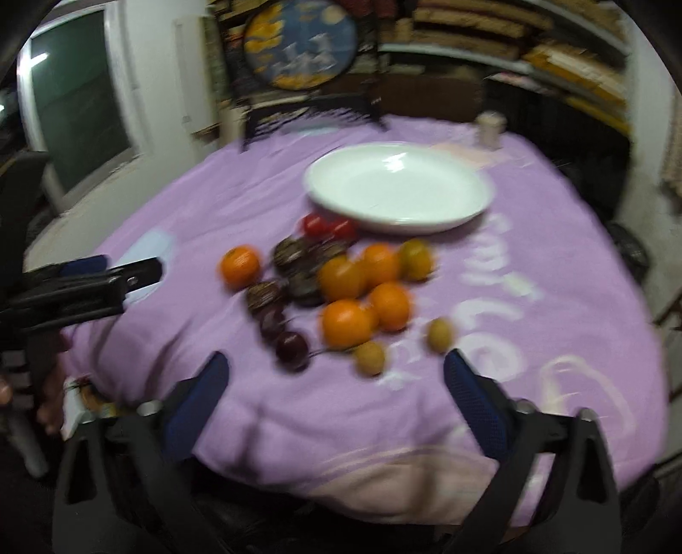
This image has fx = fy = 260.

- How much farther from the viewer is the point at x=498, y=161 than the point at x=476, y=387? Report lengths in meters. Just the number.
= 0.348
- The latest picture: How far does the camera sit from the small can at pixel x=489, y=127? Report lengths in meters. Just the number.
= 0.468
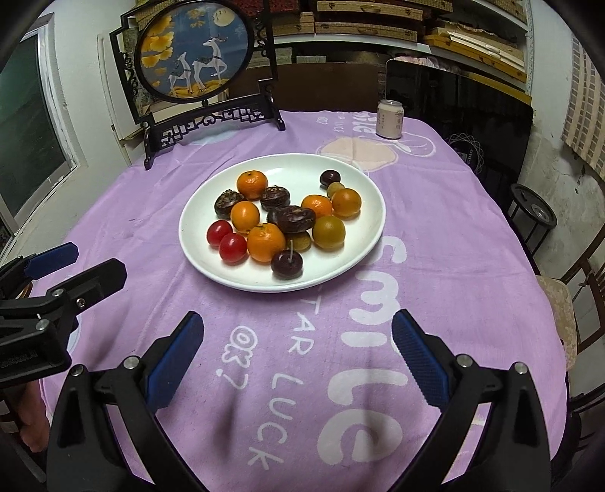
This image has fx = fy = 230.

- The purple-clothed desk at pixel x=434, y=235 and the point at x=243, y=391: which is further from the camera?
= purple-clothed desk at pixel x=434, y=235
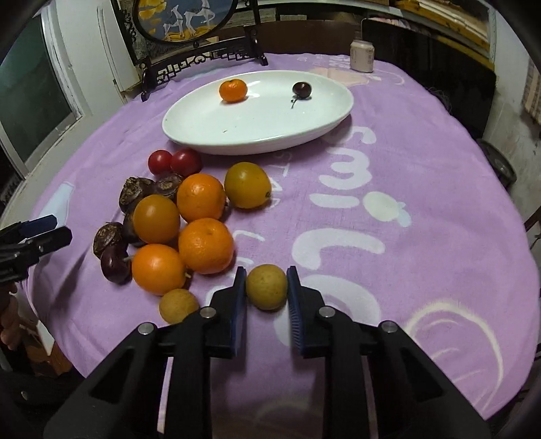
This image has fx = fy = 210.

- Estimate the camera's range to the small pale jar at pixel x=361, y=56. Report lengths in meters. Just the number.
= 0.361
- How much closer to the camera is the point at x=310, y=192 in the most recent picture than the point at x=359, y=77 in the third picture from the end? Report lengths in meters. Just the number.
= 0.881
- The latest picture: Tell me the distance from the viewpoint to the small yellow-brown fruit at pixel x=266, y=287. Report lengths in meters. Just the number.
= 0.107
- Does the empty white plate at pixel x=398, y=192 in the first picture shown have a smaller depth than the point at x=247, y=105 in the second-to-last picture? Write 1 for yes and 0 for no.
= 1
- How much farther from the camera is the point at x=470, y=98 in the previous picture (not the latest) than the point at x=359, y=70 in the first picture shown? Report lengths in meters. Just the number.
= 0.322
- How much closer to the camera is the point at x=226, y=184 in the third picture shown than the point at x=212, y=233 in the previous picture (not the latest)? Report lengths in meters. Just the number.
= 0.100
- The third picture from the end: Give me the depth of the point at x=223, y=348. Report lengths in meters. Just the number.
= 0.198
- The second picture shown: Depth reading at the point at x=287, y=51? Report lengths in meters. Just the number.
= 0.926
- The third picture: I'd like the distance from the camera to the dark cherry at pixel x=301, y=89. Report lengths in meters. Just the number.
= 0.263
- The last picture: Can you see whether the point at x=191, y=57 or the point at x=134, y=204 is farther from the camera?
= point at x=191, y=57
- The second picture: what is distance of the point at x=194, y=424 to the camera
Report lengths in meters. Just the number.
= 0.140
